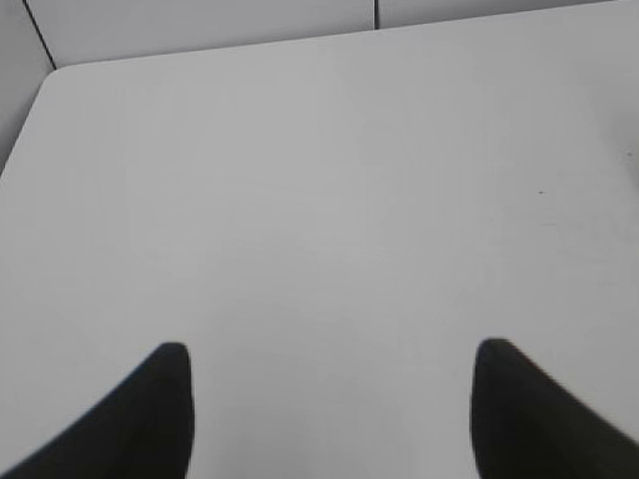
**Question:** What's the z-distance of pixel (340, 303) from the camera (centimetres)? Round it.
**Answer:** 42

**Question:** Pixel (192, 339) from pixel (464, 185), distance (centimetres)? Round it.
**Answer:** 24

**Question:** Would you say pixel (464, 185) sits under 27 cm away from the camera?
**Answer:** Nope.

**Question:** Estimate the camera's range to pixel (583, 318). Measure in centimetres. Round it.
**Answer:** 40

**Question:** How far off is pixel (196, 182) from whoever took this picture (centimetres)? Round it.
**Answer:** 53

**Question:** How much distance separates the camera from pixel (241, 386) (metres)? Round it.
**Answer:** 0.39

